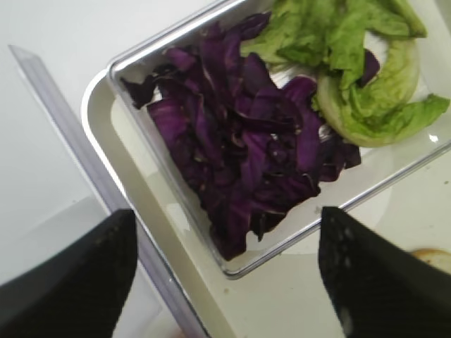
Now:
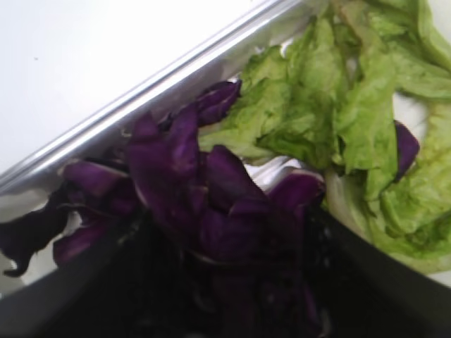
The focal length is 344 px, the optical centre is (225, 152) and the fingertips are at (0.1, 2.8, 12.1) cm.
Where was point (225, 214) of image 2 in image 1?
[252, 98]
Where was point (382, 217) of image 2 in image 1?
[350, 105]
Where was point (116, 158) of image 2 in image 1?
[193, 51]
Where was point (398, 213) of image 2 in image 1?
[360, 104]
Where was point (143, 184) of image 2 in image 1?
[208, 67]
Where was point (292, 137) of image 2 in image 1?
[300, 47]
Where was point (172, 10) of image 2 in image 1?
out of view
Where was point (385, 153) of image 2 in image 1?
[355, 63]
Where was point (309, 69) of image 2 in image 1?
[314, 5]
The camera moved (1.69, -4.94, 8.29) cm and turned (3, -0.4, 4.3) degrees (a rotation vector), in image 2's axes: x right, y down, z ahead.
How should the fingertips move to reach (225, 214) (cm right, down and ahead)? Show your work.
Same point in image 1: (252, 98)
Lens distortion: small
Without the rotation = (252, 98) rotated by (-3, 0.4, -4.3) degrees = (251, 114)
Disparity in y = 114 - 214 = -100 px
Pixels from centre = 114 - 152 = -38 px
Depth = (focal length × move down - pixels from centre × move ahead) / disparity = (344 × (-4.94) - (-38) × 8.29) / (-100) = (-1699.36 - (-315.02)) / (-100) = -1384.34 / (-100) = 13.8 cm
Right of the camera = (x - centre x) × depth / focal length = (225 - 225) × 13.8 / 344 = 0.0 cm
Down from the camera = (y - centre y) × depth / focal length = (214 - 152) × 13.8 / 344 = 2.5 cm
Offset = (right, down, depth) - fingertips = (0.0, 2.5, 13.8) - (0.1, 2.8, 12.1) = (-0.1, -0.3, 1.7) cm
Between the fingers? no
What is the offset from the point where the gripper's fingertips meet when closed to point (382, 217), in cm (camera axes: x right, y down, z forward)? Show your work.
Same point in image 1: (350, 105)
Lens distortion: small
Without the rotation = (350, 105) rotated by (-3, 0.4, -4.3) degrees = (349, 114)
Disparity in y = 114 - 217 = -103 px
Pixels from centre = 114 - 152 = -38 px
Depth = (focal length × move down - pixels from centre × move ahead) / disparity = (344 × (-4.94) - (-38) × 8.29) / (-103) = (-1699.36 - (-315.02)) / (-103) = -1384.34 / (-103) = 13.4 cm
Right of the camera = (x - centre x) × depth / focal length = (382 - 225) × 13.4 / 344 = 6.1 cm
Down from the camera = (y - centre y) × depth / focal length = (217 - 152) × 13.4 / 344 = 2.5 cm
Offset = (right, down, depth) - fingertips = (6.1, 2.5, 13.4) - (0.1, 2.8, 12.1) = (6.0, -0.3, 1.3) cm
Between the fingers? no
